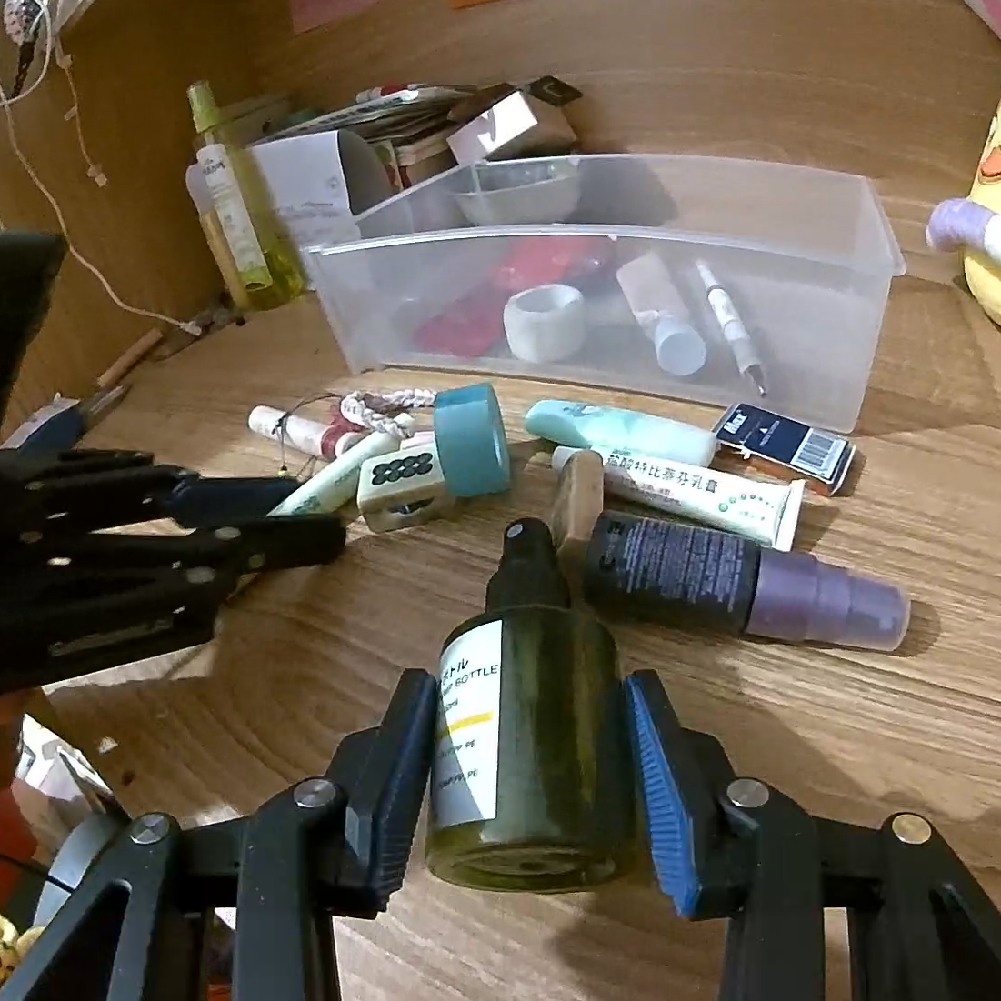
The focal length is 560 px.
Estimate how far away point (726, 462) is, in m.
0.191
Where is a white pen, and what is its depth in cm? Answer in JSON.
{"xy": [719, 300], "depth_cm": 17.6}
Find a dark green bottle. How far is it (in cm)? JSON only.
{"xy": [533, 785], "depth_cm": 8.6}
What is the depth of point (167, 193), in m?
0.383
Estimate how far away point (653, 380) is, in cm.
21.8
